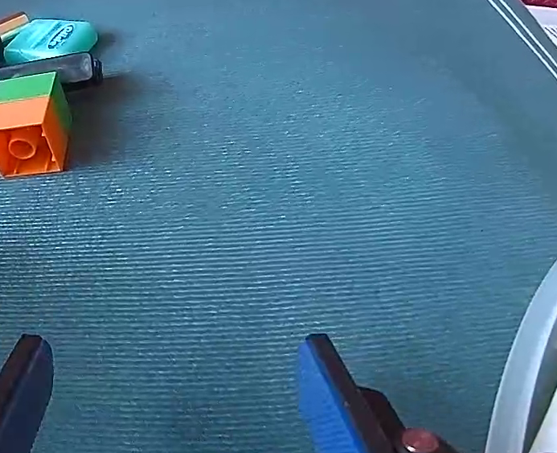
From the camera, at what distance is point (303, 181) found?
211mm

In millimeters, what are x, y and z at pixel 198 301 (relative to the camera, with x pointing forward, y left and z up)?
(173, 28, -27)

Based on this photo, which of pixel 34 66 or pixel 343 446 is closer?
pixel 343 446

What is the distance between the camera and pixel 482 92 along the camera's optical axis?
0.261 metres

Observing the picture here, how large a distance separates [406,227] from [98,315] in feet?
0.409

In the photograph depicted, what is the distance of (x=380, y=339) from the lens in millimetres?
168

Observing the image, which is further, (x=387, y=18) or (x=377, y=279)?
(x=387, y=18)

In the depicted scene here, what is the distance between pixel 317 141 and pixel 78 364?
142mm

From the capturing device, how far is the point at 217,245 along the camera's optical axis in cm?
18.9

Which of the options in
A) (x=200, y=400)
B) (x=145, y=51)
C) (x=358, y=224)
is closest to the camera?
(x=200, y=400)

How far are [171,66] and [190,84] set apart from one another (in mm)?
23

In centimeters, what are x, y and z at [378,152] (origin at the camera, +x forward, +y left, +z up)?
(22.4, -4.7, 3.3)

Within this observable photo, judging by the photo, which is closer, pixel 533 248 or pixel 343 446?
pixel 343 446

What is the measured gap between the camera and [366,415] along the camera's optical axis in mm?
89

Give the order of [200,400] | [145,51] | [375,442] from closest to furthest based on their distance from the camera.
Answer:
[375,442] < [200,400] < [145,51]

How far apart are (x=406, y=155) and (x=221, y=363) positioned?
12.8 cm

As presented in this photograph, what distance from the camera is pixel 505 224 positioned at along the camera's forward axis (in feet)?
0.664

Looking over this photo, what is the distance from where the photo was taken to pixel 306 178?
0.212m

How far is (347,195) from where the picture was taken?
0.680ft

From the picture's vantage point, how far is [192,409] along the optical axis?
148 millimetres

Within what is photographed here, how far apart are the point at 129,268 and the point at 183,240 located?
23 mm

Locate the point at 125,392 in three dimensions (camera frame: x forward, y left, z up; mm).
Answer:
(150, 48, -55)

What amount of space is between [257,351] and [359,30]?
220 millimetres
